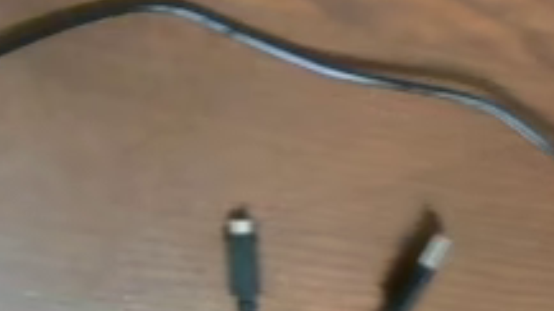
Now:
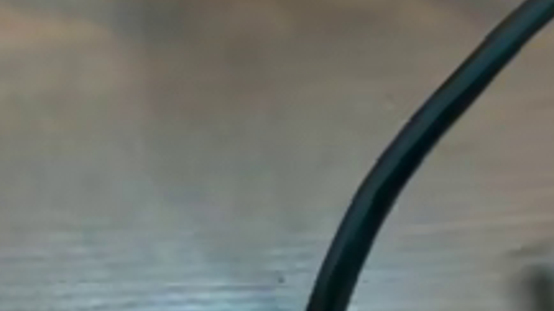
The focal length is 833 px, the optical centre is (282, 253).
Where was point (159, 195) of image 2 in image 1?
[326, 135]
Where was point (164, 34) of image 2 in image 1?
[356, 23]
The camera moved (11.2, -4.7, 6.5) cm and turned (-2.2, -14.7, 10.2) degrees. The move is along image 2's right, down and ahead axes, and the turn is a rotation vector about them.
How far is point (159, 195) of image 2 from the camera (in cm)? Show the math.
Same point in image 1: (326, 135)
Lens distortion: small
With the camera's turn undone = (326, 135) rotated by (2.2, 14.7, -10.2) degrees = (522, 70)
Shift in x = 522 - 159 = 363 px
Pixels from centre = 522 - 282 = 240 px
Depth = (focal length * move right - pixels from centre * move ahead) / shift = (833 * 11.2 - 240 * 6.5) / 363 = (9329.6 - 1560) / 363 = 7769.6 / 363 = 21.4 cm
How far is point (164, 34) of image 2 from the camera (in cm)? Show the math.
Same point in image 1: (356, 23)
Lens distortion: small
With the camera's turn undone = (356, 23) rotated by (2.2, 14.7, -10.2) degrees = (534, -55)
Shift in x = 534 - 164 = 370 px
Pixels from centre = 534 - 282 = 252 px
Depth = (focal length * move right - pixels from centre * move ahead) / shift = (833 * 11.2 - 252 * 6.5) / 370 = (9329.6 - 1638) / 370 = 7691.6 / 370 = 20.8 cm
